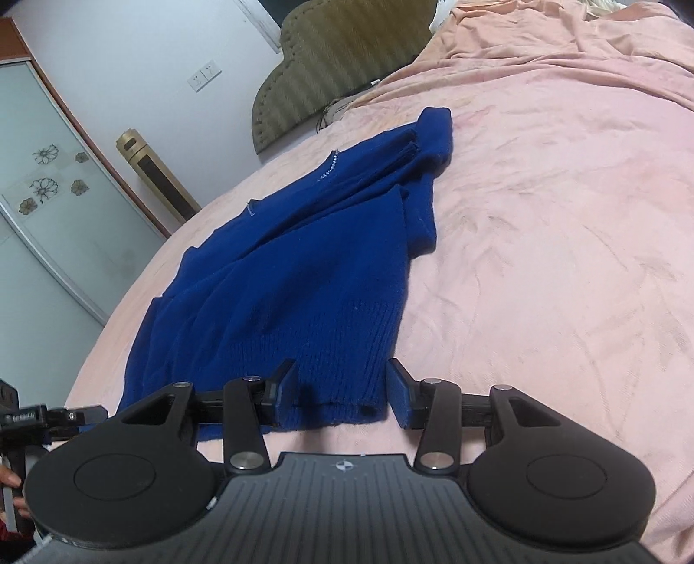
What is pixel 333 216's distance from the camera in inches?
10.84

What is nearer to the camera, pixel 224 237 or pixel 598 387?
pixel 598 387

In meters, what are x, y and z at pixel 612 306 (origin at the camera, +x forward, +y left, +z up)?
(0.104, -0.116, -0.007)

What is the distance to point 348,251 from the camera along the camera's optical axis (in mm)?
229

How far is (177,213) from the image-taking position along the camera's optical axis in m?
1.394

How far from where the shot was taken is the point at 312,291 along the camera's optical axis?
8.63 inches

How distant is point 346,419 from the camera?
143 millimetres

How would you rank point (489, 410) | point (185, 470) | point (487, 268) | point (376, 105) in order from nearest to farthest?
point (185, 470) < point (489, 410) < point (487, 268) < point (376, 105)

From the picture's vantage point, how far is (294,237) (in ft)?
0.932

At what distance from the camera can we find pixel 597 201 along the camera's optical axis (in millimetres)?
141

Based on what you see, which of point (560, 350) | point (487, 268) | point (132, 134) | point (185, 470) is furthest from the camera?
point (132, 134)

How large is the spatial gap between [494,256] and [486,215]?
40 millimetres

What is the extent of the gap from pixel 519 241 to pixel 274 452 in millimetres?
176

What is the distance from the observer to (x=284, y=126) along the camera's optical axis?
1.434 m

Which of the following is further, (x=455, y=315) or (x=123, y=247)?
(x=123, y=247)

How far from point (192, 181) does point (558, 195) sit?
1.766 metres

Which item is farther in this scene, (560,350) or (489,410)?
(560,350)

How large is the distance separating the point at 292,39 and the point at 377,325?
160.2 cm

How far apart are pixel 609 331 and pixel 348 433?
126 millimetres

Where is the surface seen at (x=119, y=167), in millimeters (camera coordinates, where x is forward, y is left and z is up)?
(1407, 1278, 701)

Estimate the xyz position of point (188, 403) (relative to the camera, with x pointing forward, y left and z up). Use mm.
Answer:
(77, 43, -31)

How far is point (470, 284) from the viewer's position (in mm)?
161

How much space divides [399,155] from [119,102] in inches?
70.75
